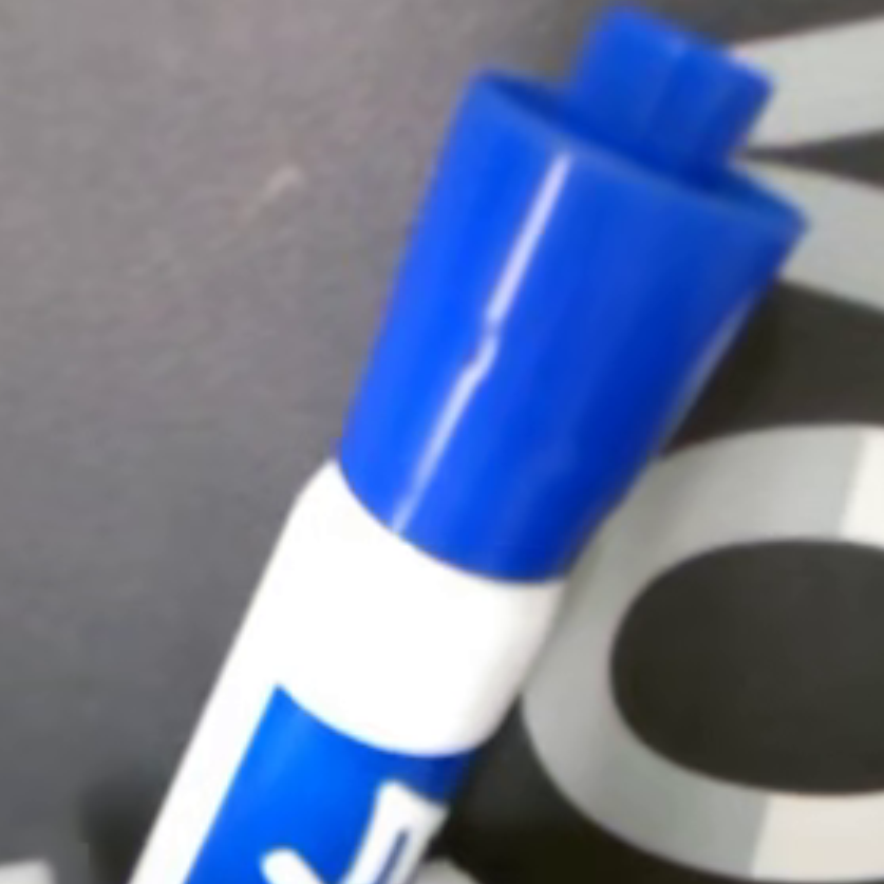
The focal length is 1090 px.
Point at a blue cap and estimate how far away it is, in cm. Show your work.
Position in the image: (590, 251)
Endpoints: (422, 210), (705, 379)
Apparent size = √((705 − 422)² + (379 − 210)²) = 330 px
Physical size ≈ 1.6 cm
Depth = focal length × physical size / apparent size = 1090 × 1.6 / 330 = 5.3 cm
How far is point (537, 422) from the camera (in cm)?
5.3
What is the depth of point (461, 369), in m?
0.05
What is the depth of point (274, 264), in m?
0.07
